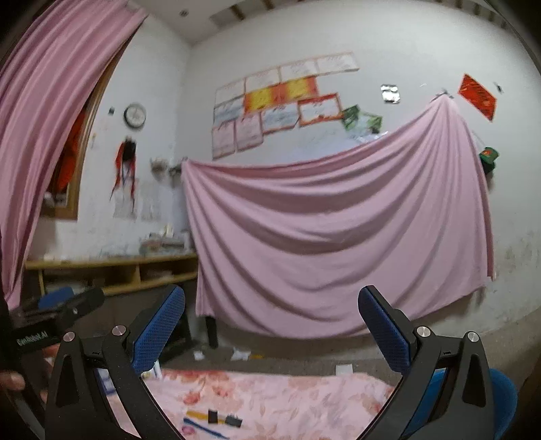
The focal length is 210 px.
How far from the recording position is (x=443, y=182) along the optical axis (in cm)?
77.0

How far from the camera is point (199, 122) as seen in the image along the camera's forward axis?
148.0cm

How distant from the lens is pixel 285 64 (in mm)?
1210

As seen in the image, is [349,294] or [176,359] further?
[176,359]

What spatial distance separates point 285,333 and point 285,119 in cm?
126.0

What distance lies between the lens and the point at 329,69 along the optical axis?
108.1 centimetres

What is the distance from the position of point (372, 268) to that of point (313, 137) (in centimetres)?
79.4

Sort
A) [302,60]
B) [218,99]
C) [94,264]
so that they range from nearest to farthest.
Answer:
[94,264]
[302,60]
[218,99]

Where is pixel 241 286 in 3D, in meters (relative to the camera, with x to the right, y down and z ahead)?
(-0.148, 0.338, 1.124)

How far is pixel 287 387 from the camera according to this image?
290 millimetres

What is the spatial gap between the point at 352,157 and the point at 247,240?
73.8 cm

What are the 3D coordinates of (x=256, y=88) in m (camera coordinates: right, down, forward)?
(-0.083, -1.007, 1.292)

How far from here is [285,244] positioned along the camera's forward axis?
43.16 inches

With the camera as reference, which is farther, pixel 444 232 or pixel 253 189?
pixel 253 189

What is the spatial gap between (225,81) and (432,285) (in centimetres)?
201.5

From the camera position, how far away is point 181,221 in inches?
57.35

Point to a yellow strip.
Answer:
(198, 415)

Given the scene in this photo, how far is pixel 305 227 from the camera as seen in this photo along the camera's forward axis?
1.06 meters
